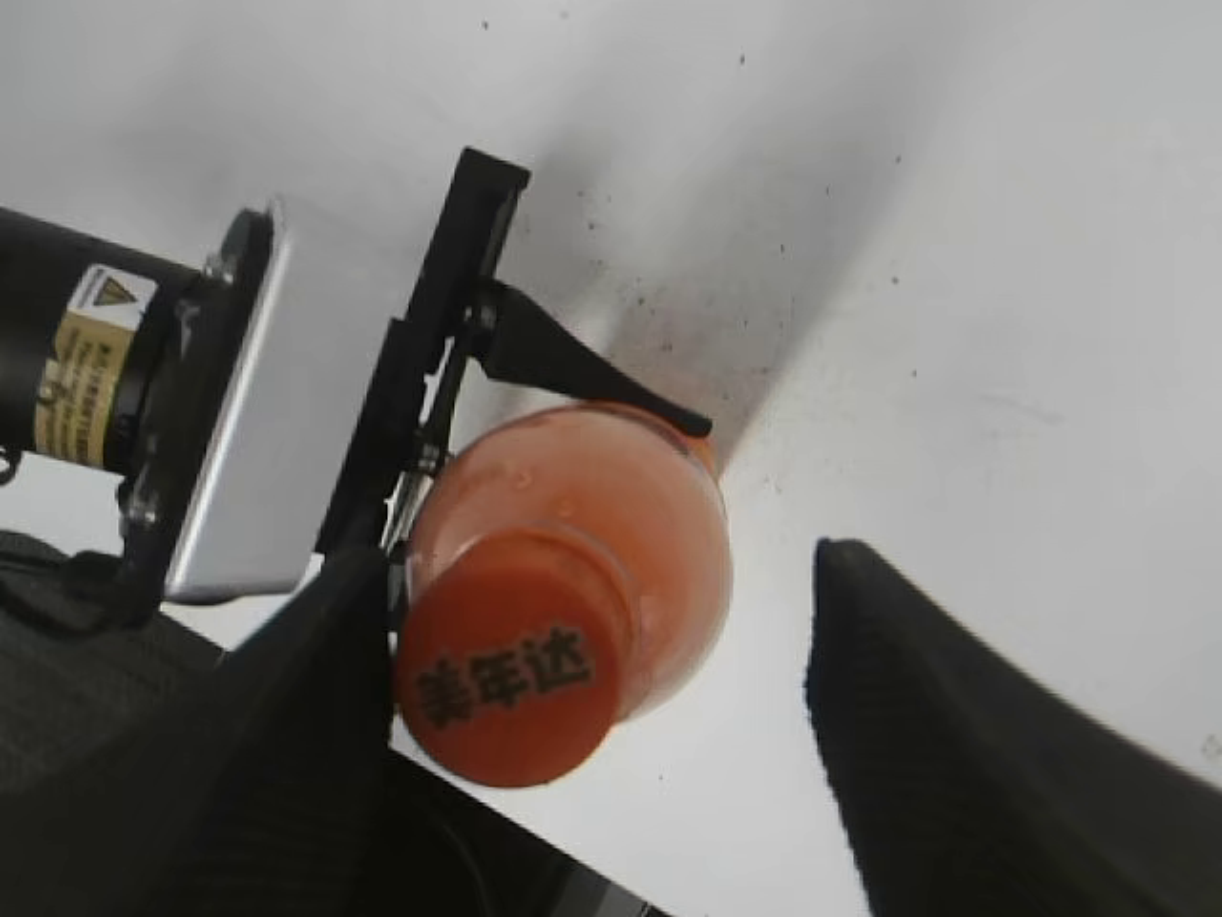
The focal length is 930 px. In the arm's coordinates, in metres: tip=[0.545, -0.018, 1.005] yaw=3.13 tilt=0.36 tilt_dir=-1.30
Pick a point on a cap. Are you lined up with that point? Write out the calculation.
Cap: pixel (506, 669)
Spot straight below the gripper: (606, 620)
Offset right in the image ≈ -0.011 m
Offset up in the image ≈ -0.002 m
Image right, in the arm's axes = (cos(yaw), sin(yaw)) = (cos(3.13), sin(3.13)) = (-1.000, 0.012)
Image up, in the arm's axes = (-sin(yaw), cos(yaw)) = (-0.012, -1.000)
Move = offset right · image right + offset up · image up = -0.011 · (-1.000, 0.012) + (-0.002) · (-0.012, -1.000) = (0.011, 0.002) m
New position = tip + move = (0.545, -0.018) + (0.011, 0.002) = (0.556, -0.016) m
Length of the move = √(0.011² + 0.002²) = 0.011 m
Lined up (within 0.02 m)? 0.011 < 0.02, so yes
